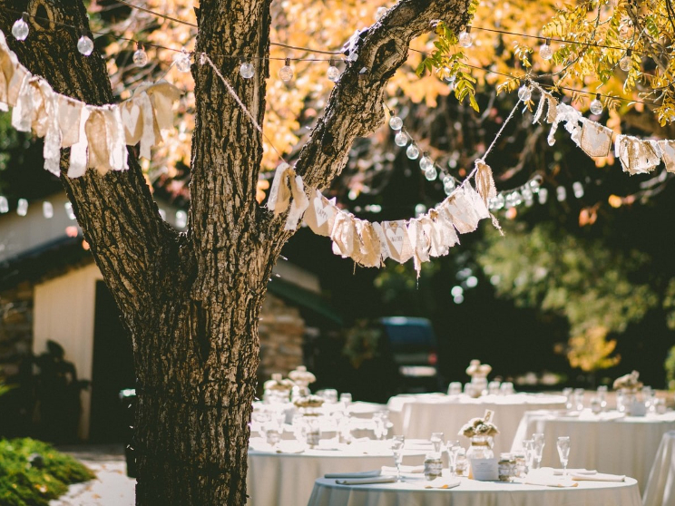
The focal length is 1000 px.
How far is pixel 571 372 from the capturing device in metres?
26.6

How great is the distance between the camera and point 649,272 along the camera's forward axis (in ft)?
64.5

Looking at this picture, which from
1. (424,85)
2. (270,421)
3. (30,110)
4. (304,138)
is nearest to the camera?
(30,110)

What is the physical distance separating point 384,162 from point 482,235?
8.61 m

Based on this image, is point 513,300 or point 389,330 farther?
point 513,300

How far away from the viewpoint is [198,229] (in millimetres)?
4115

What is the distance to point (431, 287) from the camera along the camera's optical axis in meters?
31.9

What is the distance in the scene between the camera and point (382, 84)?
420cm

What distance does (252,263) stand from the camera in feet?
13.6

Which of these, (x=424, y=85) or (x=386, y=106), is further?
(x=424, y=85)

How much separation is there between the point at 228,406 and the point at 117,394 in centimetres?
1055

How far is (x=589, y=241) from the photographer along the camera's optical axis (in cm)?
1979

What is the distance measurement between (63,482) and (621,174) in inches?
407

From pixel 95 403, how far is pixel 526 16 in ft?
27.0

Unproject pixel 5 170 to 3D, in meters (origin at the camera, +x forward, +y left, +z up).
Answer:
(19.45, 6.36, 1.58)

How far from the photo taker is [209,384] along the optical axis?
4.12 metres

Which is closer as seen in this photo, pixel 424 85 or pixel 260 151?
pixel 260 151

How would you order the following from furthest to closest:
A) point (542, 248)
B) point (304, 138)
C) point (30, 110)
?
point (542, 248) → point (304, 138) → point (30, 110)

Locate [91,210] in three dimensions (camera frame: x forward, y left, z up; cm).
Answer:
(407, 99, 17)

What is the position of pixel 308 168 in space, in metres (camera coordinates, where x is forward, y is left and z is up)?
(4.21, 0.12, 0.36)

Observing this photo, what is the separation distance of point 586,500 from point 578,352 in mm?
18827

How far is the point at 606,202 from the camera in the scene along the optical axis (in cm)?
1750

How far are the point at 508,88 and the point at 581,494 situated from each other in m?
1.92
